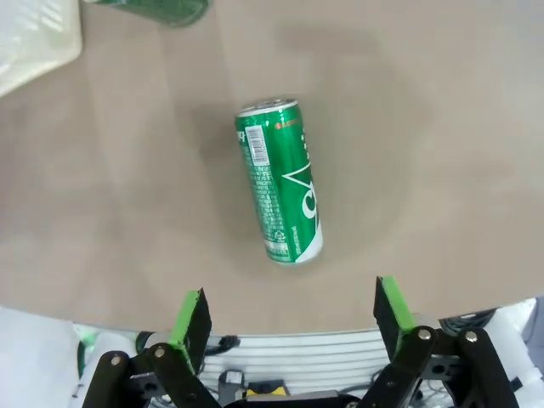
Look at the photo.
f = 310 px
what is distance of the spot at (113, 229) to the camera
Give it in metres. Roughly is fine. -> About 0.31 m
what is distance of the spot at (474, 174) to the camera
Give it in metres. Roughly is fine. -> About 0.27 m
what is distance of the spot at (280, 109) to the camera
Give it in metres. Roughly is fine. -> About 0.21 m
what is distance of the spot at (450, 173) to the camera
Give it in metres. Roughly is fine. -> About 0.27 m
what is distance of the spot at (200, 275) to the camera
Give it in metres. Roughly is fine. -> About 0.33 m
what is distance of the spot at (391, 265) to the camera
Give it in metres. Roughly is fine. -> About 0.31 m
